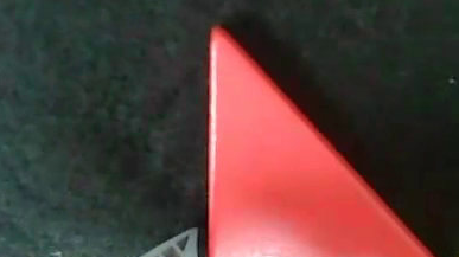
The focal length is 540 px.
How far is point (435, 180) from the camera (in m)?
0.099
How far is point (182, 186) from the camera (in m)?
0.106
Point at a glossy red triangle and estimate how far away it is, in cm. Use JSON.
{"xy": [291, 254], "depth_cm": 10.4}
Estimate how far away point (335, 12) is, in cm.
9.0
